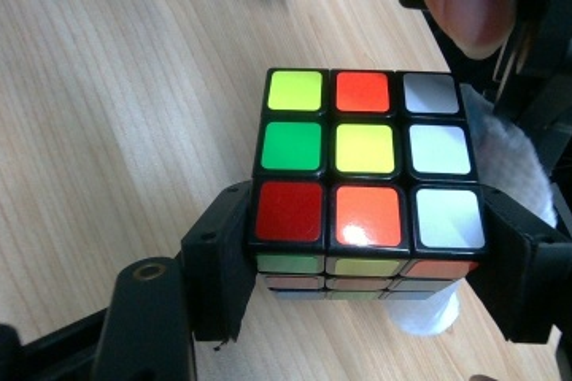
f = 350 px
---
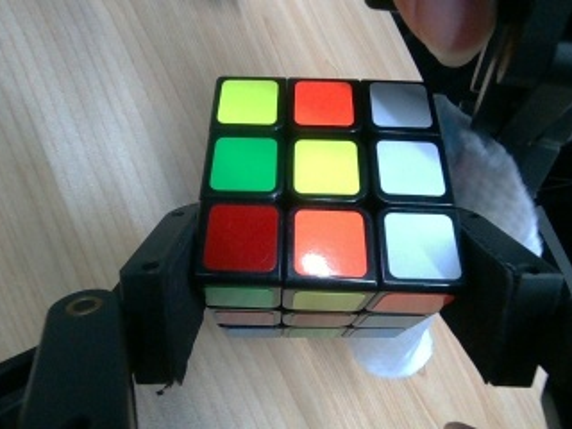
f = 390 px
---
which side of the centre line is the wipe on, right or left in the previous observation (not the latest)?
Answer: right
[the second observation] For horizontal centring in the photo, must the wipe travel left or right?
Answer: left
